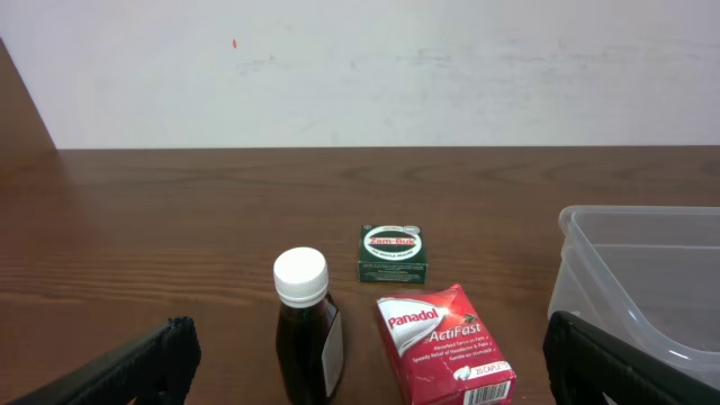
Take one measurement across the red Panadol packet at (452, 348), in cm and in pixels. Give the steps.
Real span ≈ 7.0 cm
Opposite edges: (390, 359), (494, 342)
Span in pixels = sqrt((494 - 390)^2 + (359 - 342)^2) = 105 px
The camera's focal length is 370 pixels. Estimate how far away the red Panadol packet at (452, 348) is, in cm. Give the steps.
Distance from the camera = focal length * real span / span in pixels = 370 * 7.0 / 105 = 24.7 cm
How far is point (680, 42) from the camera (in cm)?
51.0
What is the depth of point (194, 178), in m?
0.54
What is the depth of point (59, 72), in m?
0.57
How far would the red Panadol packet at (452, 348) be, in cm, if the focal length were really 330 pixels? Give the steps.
Distance from the camera = focal length * real span / span in pixels = 330 * 7.0 / 105 = 22.0 cm
